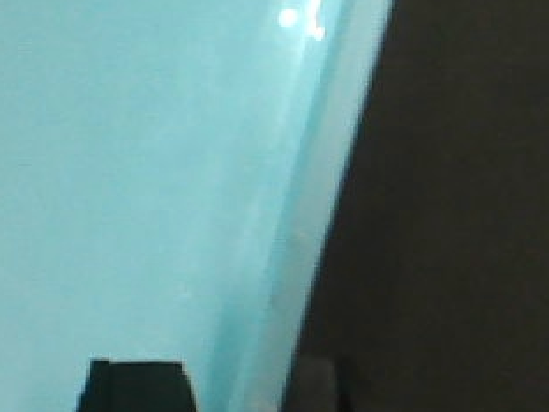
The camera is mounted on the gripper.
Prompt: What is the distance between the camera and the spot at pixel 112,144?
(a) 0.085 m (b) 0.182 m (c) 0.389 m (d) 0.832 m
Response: b

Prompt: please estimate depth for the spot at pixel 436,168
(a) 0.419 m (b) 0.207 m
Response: a

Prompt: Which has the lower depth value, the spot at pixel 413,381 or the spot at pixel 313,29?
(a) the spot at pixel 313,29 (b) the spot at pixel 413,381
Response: a

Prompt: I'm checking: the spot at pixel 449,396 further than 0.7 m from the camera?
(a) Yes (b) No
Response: b

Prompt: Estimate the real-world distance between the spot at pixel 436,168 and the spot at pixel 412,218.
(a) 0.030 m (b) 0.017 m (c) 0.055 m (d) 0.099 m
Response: a

